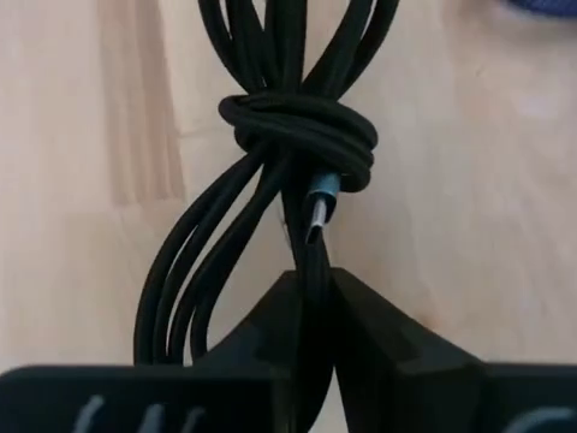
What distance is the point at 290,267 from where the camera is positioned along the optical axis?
13.2 cm

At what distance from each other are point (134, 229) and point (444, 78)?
11.7 centimetres

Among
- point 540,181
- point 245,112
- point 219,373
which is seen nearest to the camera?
point 219,373

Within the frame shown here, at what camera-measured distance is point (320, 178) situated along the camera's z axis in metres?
0.097

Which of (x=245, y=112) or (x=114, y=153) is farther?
(x=114, y=153)

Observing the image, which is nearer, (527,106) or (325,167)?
(325,167)

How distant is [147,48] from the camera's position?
0.139 meters

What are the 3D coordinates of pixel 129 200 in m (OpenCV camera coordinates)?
(-0.058, -0.006, 0.139)

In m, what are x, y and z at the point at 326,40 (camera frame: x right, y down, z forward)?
(0.013, -0.059, 0.132)

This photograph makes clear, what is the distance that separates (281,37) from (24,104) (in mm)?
110

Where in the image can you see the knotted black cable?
(287, 132)

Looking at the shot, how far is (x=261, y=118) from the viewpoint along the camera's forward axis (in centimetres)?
9.2

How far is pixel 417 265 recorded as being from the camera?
5.01 inches

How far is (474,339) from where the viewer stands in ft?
0.410

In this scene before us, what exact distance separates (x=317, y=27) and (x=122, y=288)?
11.5 cm

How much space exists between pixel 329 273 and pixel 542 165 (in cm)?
7.9

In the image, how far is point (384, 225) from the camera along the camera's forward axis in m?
0.129

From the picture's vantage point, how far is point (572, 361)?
12.2 centimetres
